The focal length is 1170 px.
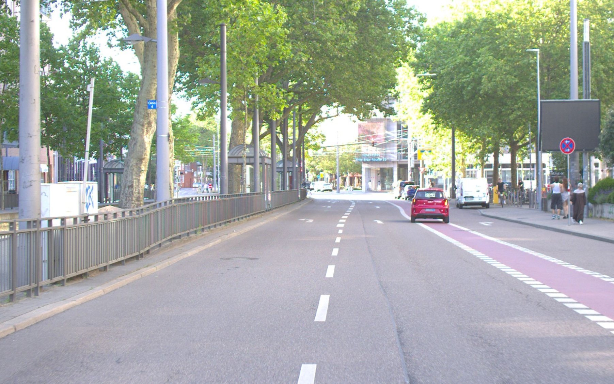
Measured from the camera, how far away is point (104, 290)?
15629mm

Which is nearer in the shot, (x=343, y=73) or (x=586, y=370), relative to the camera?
(x=586, y=370)

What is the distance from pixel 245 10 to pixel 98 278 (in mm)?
34472

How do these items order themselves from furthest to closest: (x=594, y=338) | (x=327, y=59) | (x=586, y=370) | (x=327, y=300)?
(x=327, y=59) > (x=327, y=300) > (x=594, y=338) > (x=586, y=370)

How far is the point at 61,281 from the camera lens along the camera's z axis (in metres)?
15.8

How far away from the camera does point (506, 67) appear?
256ft

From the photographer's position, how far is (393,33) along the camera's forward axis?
60160mm

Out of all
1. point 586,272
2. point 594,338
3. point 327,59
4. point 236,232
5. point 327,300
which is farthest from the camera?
point 327,59

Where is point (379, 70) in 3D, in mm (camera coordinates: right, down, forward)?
(3918, -6530, 63058)

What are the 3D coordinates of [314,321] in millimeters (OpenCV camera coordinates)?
(76, 1400, 12695)

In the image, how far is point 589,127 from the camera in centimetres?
4841

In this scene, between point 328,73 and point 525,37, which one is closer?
point 328,73

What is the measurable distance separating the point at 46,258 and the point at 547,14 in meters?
67.7

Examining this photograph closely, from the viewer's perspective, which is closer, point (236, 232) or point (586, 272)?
point (586, 272)

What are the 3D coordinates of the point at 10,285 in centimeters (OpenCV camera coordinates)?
(-340, 106, 1335)

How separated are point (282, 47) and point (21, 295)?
1810 inches

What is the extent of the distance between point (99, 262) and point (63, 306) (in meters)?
4.53

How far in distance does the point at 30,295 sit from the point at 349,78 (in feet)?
152

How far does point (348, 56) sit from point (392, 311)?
143 ft

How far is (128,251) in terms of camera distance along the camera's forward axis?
20031 mm

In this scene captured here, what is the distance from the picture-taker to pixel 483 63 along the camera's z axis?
77.3m

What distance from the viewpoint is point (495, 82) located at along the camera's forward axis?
7702 centimetres

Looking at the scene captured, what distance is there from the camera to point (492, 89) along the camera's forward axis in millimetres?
77851
